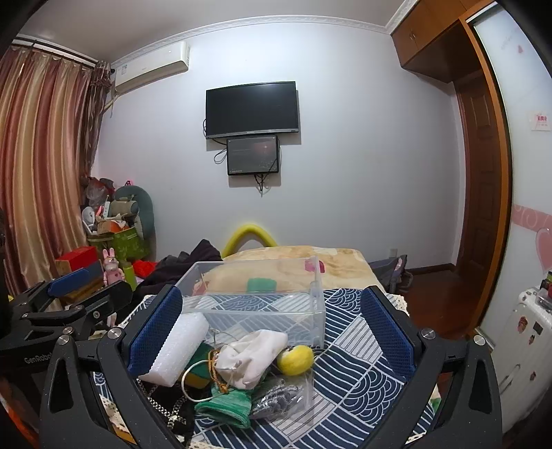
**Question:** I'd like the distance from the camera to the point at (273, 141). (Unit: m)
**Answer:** 1.472 m

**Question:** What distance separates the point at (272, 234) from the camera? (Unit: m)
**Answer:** 1.713 m

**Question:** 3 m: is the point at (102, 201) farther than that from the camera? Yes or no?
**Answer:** no

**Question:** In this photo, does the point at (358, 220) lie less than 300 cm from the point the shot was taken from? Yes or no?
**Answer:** yes

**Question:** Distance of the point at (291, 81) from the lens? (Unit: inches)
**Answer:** 52.9 in

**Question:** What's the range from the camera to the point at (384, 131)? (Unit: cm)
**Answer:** 144.5 cm

